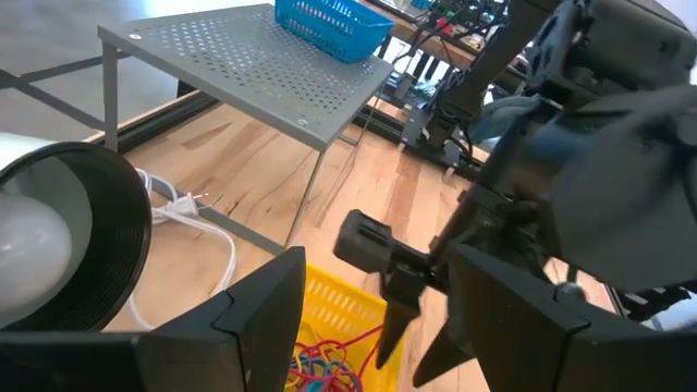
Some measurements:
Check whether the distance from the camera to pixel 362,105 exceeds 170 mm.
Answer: yes
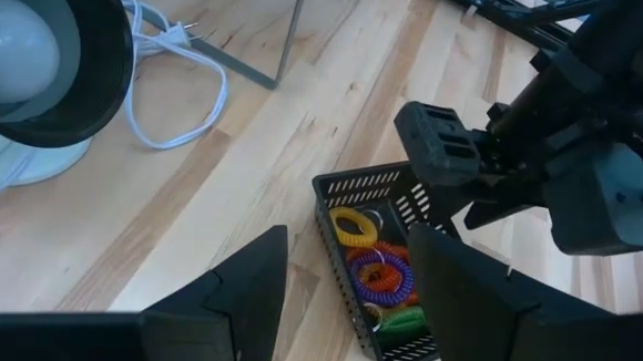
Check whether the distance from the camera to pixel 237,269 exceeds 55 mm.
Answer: yes
